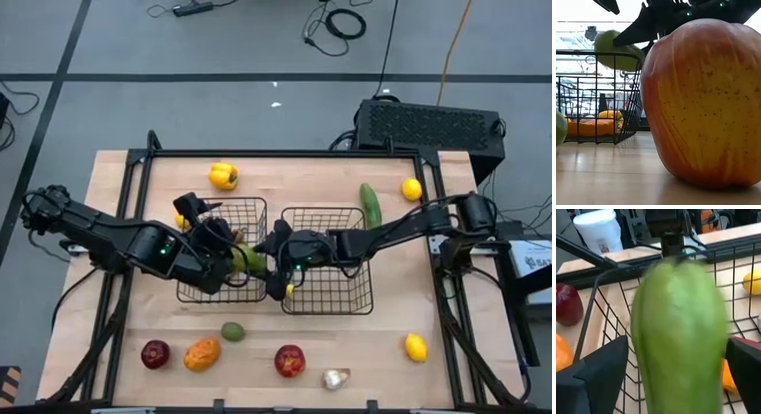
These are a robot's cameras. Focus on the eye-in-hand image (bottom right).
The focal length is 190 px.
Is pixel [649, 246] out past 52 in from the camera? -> No
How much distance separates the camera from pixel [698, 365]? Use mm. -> It's 91 mm away.
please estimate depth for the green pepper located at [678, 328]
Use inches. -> About 3.5 in.
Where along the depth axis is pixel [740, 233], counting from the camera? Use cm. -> About 52.7 cm from the camera.
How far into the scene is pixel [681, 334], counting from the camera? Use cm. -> 8.8 cm or so.
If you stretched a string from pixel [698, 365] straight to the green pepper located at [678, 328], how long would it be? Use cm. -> Just about 2.2 cm.
